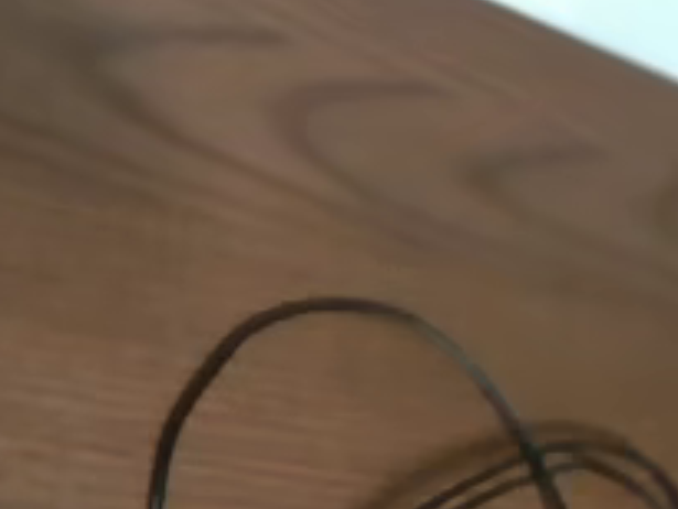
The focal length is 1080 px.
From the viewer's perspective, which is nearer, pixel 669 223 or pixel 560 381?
pixel 560 381

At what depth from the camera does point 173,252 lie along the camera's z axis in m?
0.444

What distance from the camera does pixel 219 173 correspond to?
46.7 centimetres

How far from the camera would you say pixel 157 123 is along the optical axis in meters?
0.460

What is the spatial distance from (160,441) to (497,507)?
163mm

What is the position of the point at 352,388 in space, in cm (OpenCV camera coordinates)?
(0.7, 5.8, 46.7)

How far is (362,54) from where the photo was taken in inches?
20.85

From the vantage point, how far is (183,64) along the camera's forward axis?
0.475m

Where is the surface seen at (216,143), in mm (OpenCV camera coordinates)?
(-48, -45, 472)

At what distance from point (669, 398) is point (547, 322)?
94 millimetres

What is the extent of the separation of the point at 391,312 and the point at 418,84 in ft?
0.399

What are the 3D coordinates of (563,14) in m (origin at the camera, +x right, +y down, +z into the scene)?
(0.126, -0.132, 0.601)

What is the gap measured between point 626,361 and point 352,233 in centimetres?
17.5

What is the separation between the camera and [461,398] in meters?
0.495

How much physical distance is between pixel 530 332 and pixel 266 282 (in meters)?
0.145

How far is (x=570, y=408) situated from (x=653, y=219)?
141 mm

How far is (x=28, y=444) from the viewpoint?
0.392m

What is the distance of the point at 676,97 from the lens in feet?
2.144

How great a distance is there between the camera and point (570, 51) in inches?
24.12
